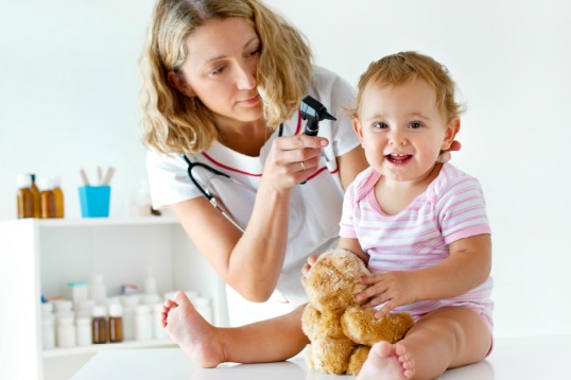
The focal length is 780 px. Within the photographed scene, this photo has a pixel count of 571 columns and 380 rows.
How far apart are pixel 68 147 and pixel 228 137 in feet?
6.17

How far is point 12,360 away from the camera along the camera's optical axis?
3.10 m

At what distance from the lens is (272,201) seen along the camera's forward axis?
1.43 meters

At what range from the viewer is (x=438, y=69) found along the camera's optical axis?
127 cm

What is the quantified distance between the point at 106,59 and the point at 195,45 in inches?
81.3

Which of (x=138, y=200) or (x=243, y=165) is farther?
(x=138, y=200)

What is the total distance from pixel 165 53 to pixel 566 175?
235 centimetres

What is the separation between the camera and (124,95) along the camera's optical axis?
348 centimetres

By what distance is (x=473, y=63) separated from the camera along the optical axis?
11.4 ft

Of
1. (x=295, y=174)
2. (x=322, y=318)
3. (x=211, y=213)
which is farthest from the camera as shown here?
(x=211, y=213)

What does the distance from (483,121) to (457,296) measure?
93.2 inches

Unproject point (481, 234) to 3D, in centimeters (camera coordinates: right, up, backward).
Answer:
(30, -7, -120)

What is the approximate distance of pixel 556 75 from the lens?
134 inches

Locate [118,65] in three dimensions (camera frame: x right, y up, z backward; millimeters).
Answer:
(-742, 553, -3471)

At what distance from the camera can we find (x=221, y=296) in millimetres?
3226

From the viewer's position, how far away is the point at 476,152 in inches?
137

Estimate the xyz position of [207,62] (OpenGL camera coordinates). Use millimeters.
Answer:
(-149, 245, -1497)

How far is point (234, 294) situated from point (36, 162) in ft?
5.77

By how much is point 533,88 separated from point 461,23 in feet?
1.41

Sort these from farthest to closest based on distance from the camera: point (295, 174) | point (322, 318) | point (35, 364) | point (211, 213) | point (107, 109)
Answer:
point (107, 109) > point (35, 364) > point (211, 213) > point (295, 174) > point (322, 318)

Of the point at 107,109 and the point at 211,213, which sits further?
the point at 107,109

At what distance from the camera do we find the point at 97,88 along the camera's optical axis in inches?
135

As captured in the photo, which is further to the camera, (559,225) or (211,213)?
(559,225)
